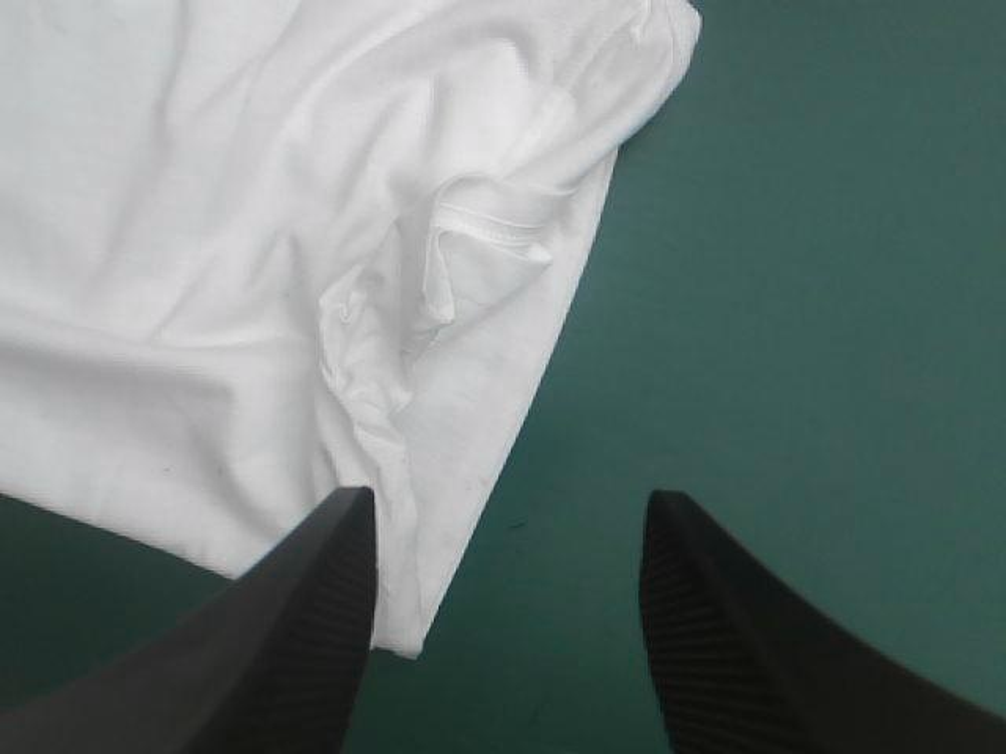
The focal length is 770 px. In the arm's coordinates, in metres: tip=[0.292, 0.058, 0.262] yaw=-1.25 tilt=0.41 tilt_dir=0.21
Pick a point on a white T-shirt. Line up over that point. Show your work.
White T-shirt: pixel (299, 223)
Spot straight below the gripper: (480, 443)
Gap right in the picture ≈ -0.071 m
Gap up in the picture ≈ 0.082 m
Picture right, in the arm's axes = (cos(yaw), sin(yaw)) = (cos(-1.25), sin(-1.25)) = (0.315, -0.949)
Picture up, in the arm's axes = (-sin(yaw), cos(yaw)) = (0.949, 0.315)
Move = gap right × picture right + gap up × picture up = -0.071 × (0.315, -0.949) + 0.082 × (0.949, 0.315) = (0.055, 0.093) m
Target = tip + move = (0.292, 0.058) + (0.055, 0.093) = (0.347, 0.151) m
Length of the move = √(0.055² + 0.093²) = 0.108 m
Lined up before moving (within 0.02 m)? 0.108 ≥ 0.02, so no
